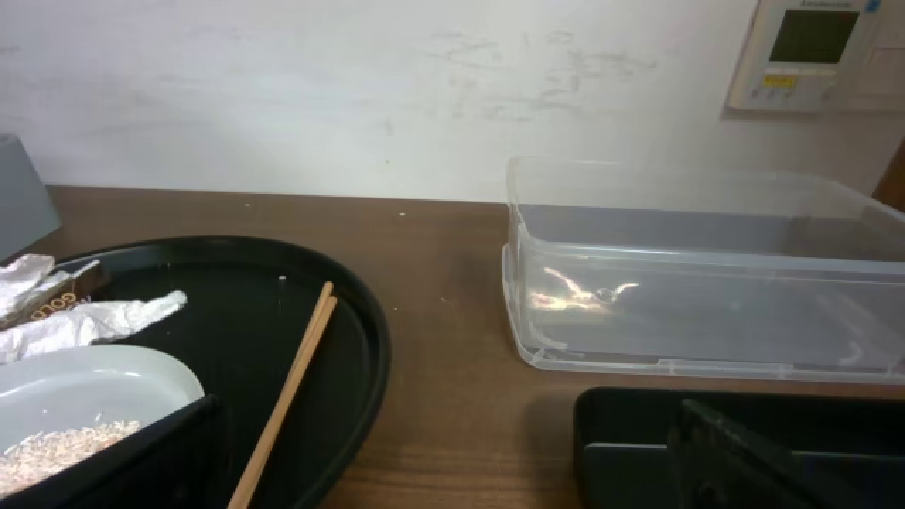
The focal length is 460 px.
In this image, how far are the gripper's fingertips from the shallow black tray at 249,280? Measure in cm. Digits only.
Answer: 38.3
Measured only along the gripper's pointing direction, how far away from the fingertips is the chopstick at 293,376? Measure in cm. Digits only.
Answer: 17.2
gripper has to go left to reach the chopstick at 293,376? (yes/no)
Answer: yes
